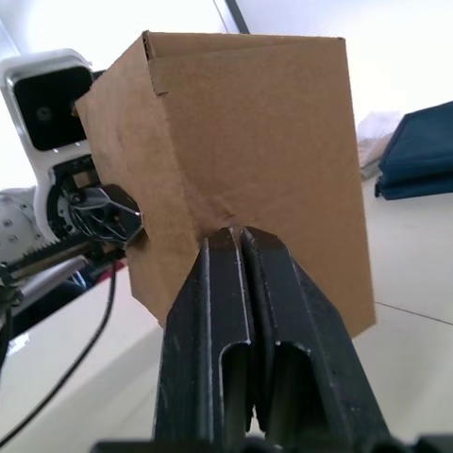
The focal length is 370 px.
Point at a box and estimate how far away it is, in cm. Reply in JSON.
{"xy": [221, 131], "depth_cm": 10.4}
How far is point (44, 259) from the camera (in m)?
0.178
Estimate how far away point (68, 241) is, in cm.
18.4
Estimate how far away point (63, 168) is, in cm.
18.8
